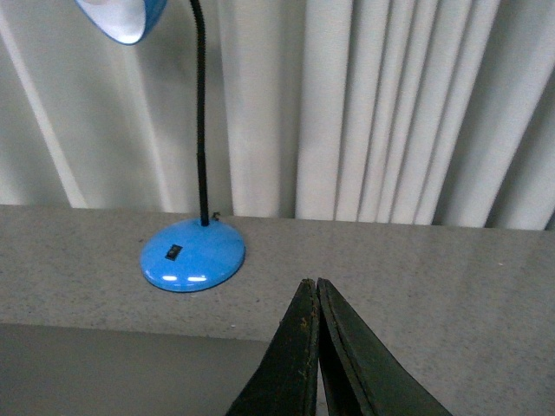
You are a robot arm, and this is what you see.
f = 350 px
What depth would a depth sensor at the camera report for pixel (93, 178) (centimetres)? 55.2
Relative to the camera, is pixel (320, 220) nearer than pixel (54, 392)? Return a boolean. False
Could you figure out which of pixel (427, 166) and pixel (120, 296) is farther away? pixel (427, 166)
